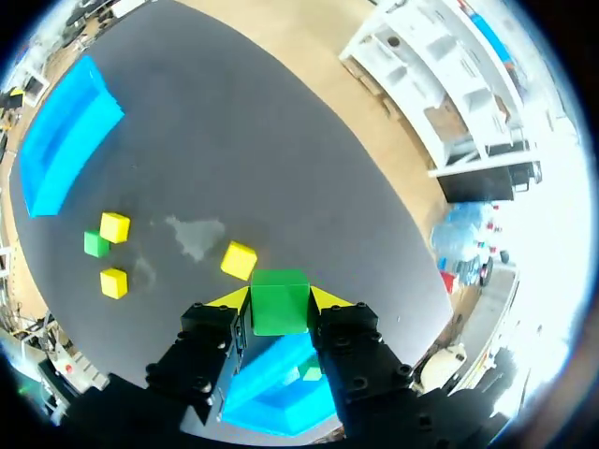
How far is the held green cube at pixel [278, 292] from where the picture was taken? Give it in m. 0.097 m.
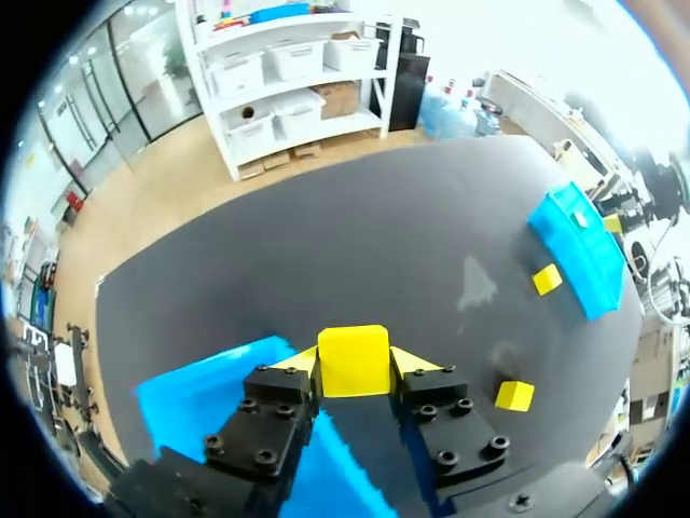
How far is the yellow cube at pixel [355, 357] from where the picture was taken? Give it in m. 0.099 m.
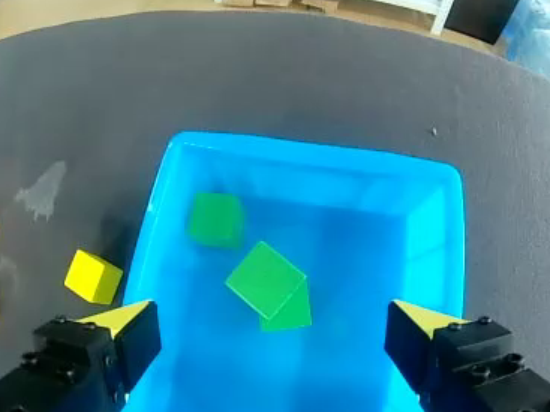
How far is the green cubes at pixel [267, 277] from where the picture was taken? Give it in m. 0.151 m.
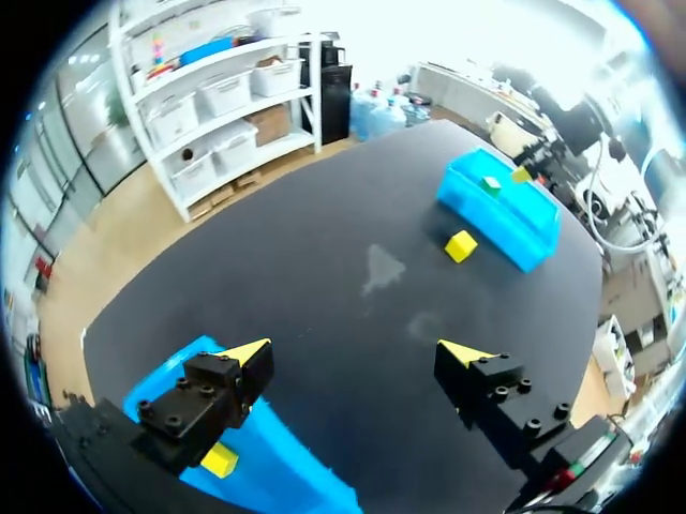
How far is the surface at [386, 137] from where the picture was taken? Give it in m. 0.488 m.
